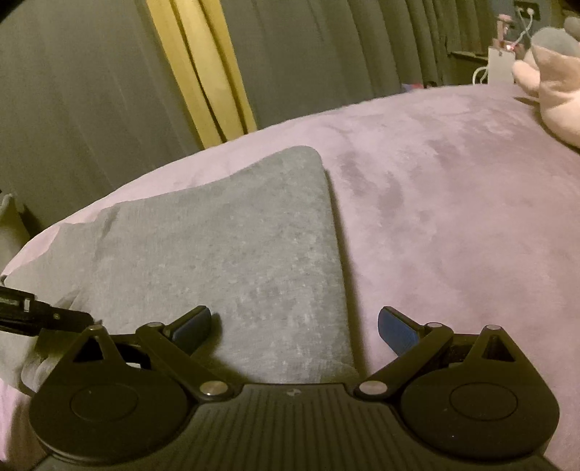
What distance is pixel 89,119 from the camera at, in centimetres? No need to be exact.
About 86 cm.

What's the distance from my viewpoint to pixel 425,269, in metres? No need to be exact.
Roughly 0.18 m from the viewpoint.

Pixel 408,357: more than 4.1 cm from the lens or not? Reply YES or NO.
YES.

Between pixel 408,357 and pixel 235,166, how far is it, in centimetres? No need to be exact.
Roughly 35 cm in a straight line.

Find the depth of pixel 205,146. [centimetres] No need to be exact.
That's 110 cm.

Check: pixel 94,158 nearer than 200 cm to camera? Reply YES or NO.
YES.

